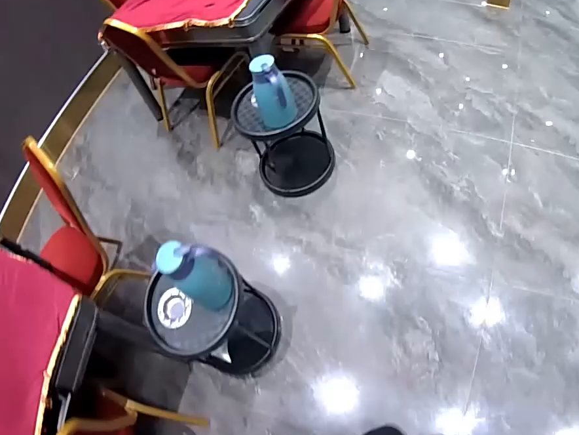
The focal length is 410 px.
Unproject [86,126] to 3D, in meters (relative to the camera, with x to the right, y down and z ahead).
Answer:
(-1.381, -0.598, 2.396)

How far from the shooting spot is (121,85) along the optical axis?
253.0 cm

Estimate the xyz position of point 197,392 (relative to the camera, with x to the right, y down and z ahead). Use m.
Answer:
(-0.392, 0.666, 1.463)

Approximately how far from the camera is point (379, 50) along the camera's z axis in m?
2.120

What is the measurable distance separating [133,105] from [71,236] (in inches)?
49.90

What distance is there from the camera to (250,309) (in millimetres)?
1567

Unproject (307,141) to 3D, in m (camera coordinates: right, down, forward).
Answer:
(0.082, -0.368, 1.940)

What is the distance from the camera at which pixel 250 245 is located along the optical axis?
68.43 inches

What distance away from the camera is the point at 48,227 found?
199.8cm

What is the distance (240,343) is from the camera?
1469 millimetres

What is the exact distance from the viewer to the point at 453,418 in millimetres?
1208

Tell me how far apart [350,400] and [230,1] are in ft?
5.173

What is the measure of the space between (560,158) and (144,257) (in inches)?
79.99

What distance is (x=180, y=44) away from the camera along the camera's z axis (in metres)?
1.676

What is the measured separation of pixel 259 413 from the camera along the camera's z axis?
137.5 centimetres
